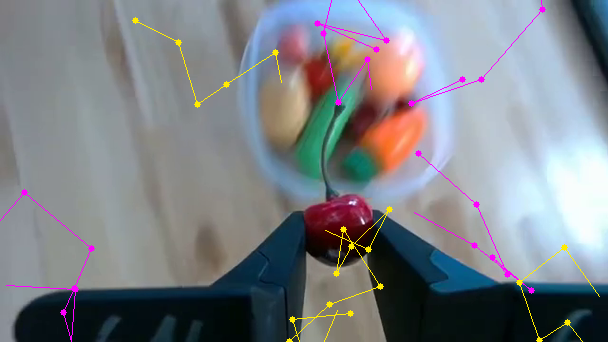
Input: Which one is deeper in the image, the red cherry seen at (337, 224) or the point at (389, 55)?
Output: point at (389, 55)
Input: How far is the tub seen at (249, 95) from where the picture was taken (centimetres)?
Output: 27.5
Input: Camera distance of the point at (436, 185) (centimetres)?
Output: 29.9
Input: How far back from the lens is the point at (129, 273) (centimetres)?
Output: 23.2
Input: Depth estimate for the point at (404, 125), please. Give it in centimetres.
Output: 26.5
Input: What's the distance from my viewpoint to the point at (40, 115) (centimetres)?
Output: 24.1
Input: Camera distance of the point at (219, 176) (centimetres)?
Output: 25.9
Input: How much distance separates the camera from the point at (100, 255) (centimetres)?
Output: 22.9
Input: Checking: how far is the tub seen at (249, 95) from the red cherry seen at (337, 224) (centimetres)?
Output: 20.9
